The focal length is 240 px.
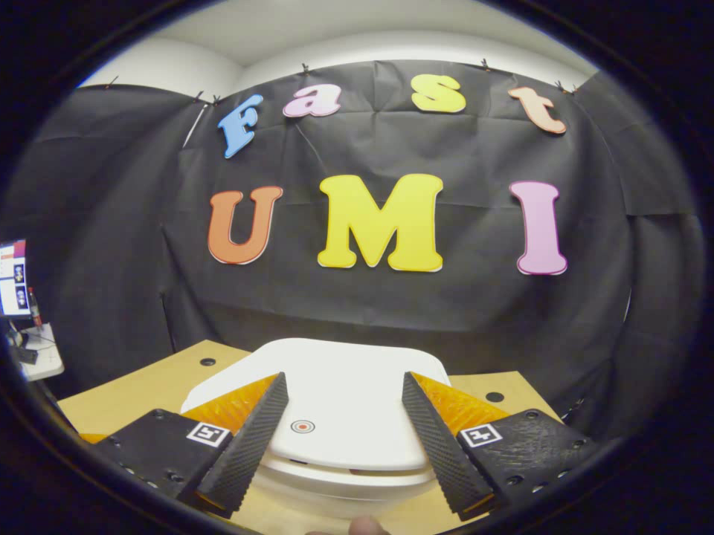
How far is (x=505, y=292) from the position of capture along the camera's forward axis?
1.790 ft

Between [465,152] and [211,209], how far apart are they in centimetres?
89.9

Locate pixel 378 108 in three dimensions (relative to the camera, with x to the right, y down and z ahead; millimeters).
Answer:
(77, -609, 622)

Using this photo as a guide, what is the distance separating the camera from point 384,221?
0.627 meters

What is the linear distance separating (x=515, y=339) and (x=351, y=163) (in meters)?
0.763

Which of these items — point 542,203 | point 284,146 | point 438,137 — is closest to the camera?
point 542,203

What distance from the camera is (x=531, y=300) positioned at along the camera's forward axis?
52.2 cm

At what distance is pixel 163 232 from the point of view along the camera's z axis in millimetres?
768

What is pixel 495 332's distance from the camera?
56.0cm

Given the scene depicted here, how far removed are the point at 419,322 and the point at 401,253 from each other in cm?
21.6

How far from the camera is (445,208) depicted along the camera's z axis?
1.922 ft

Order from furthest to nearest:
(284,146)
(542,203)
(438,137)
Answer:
(284,146) → (438,137) → (542,203)

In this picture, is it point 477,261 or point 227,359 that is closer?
point 477,261

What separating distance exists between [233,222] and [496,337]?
932 millimetres

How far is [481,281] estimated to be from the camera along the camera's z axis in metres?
0.564

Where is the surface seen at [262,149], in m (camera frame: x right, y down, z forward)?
(-0.337, -0.488, 0.707)

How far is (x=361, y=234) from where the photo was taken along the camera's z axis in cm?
64.4

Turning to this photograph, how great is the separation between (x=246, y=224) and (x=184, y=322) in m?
0.587

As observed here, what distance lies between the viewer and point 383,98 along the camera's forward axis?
0.616 m

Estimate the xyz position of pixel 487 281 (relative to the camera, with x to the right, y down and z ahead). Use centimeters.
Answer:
(34.7, 3.9, 56.0)

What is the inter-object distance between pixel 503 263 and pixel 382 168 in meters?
0.448

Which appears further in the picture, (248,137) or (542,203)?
(248,137)

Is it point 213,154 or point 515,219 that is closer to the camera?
point 515,219
